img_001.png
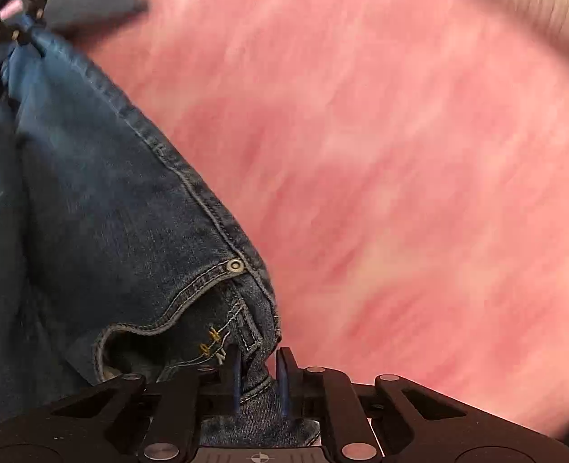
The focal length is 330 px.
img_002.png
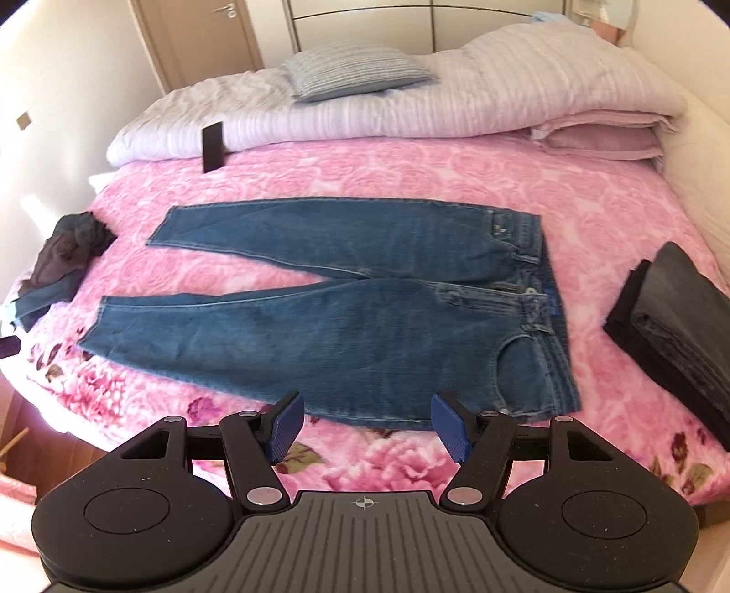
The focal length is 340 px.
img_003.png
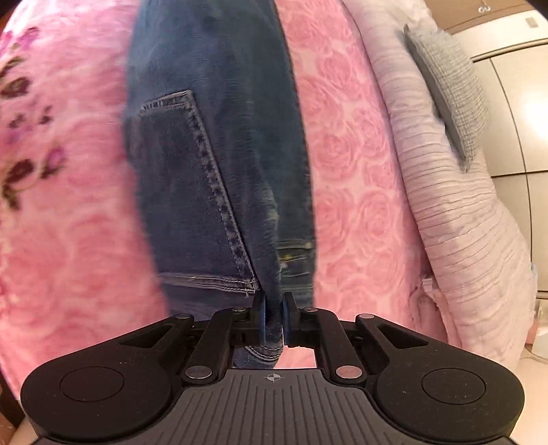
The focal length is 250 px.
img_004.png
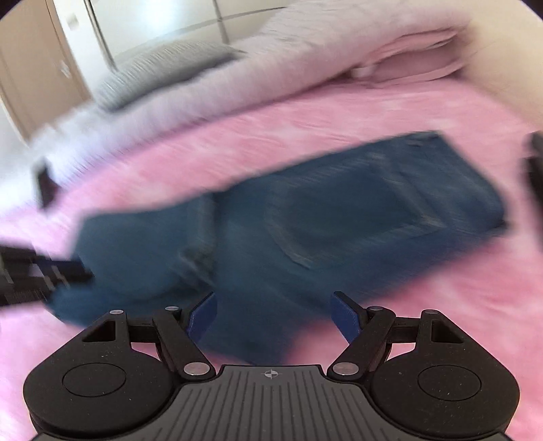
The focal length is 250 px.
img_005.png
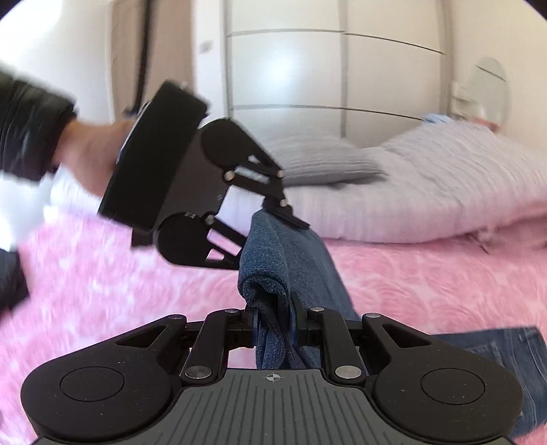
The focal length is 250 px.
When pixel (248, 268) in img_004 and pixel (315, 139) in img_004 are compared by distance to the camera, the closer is pixel (248, 268) in img_004.
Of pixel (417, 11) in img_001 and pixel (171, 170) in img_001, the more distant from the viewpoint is pixel (417, 11) in img_001.
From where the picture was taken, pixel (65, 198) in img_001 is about 18.1 cm away.
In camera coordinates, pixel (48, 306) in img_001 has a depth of 17.4 cm.
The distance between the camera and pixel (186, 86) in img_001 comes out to 23.4 cm.
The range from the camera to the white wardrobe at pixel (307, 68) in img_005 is 155.3 cm.
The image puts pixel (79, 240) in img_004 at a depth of 37.8 cm.
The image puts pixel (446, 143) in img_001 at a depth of 21.9 cm.
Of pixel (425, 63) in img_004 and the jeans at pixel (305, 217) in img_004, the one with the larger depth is pixel (425, 63) in img_004.
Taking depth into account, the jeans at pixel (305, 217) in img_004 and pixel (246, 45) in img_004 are 68.7 cm apart.
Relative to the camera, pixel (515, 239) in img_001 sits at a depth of 20.0 cm.
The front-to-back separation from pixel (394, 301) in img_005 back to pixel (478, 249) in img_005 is 10.5 cm.
